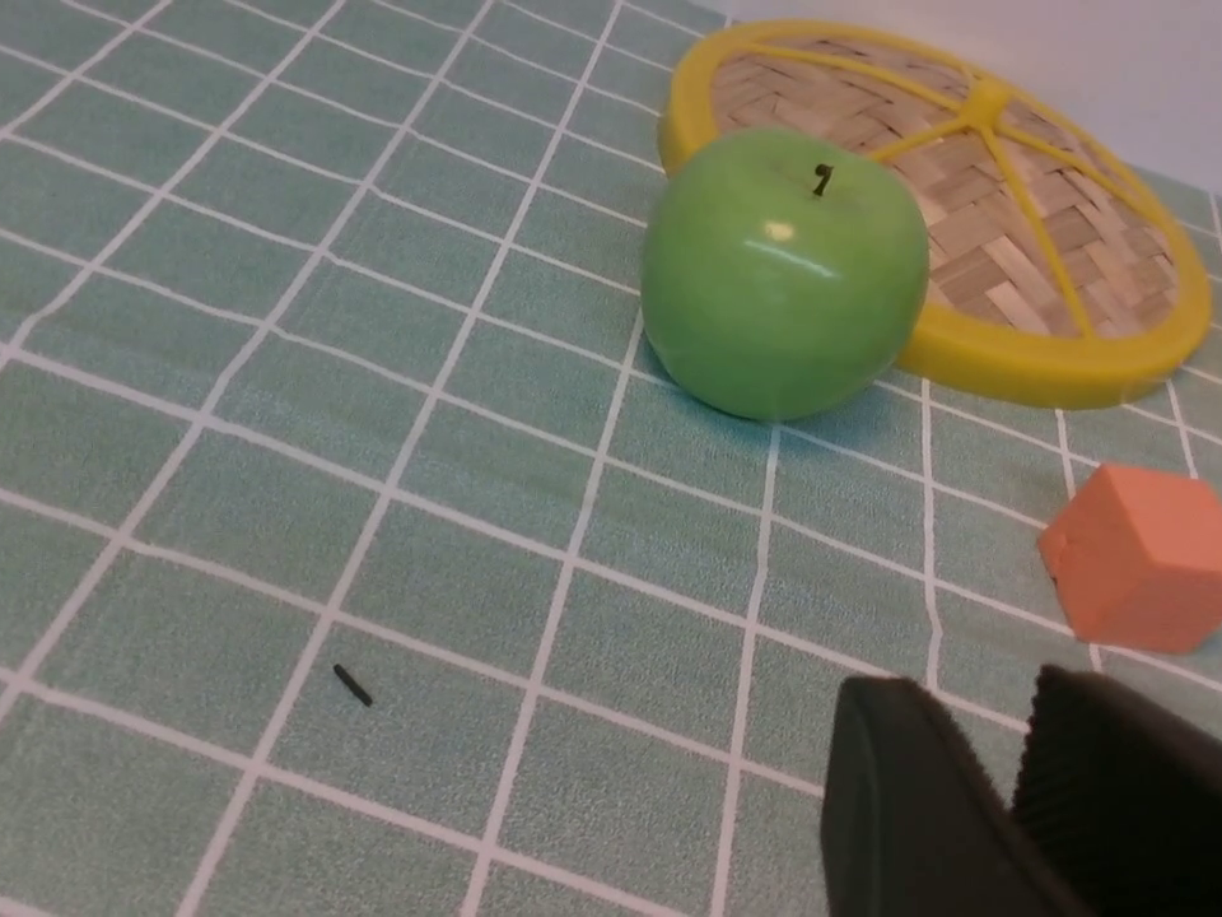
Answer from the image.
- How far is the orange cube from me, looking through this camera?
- approx. 290 mm
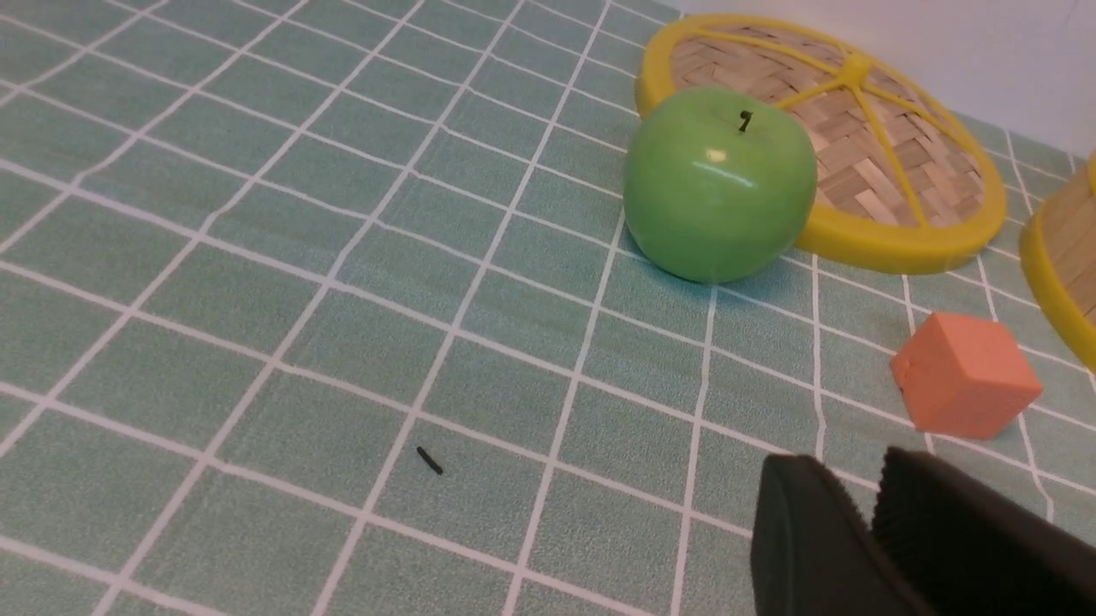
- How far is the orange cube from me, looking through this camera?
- approx. 293 mm
